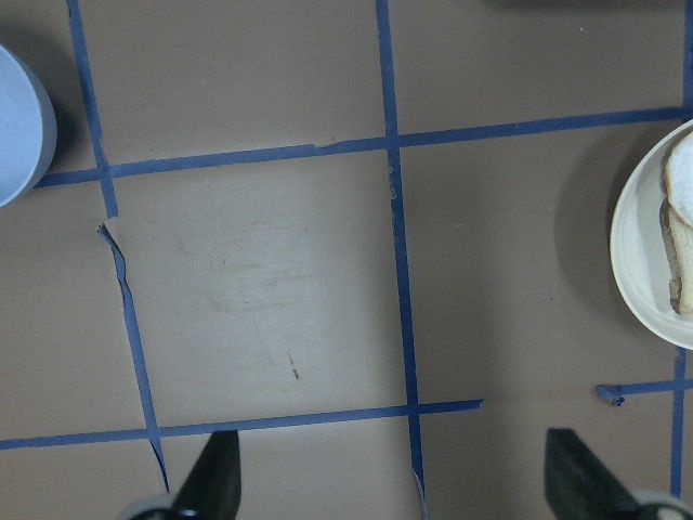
Side offset from my fingertips to the blue bowl at (16, 131)? Use a full sentence. Answer: Lining my fingers up with the blue bowl at (16, 131) takes a sideways move of 28.8 centimeters left.
How far off is the blue bowl at (16, 131) from whoever took this picture? Use a full sentence. Answer: Seen from the camera, the blue bowl at (16, 131) lies at a depth of 41.1 centimeters.
Using the camera on the wrist, should the hand be nudged up or down to point right at the blue bowl at (16, 131)? Use a full sentence. Answer: The gripper, to aim squarely at the blue bowl at (16, 131), must move in the image up.
